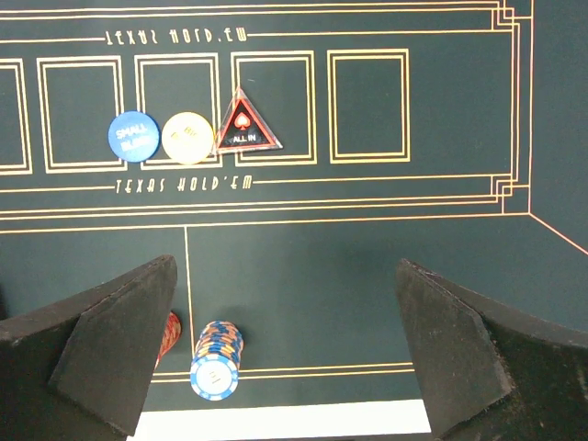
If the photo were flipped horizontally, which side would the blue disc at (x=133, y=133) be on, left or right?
right
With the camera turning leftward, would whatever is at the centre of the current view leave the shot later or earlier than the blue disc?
earlier
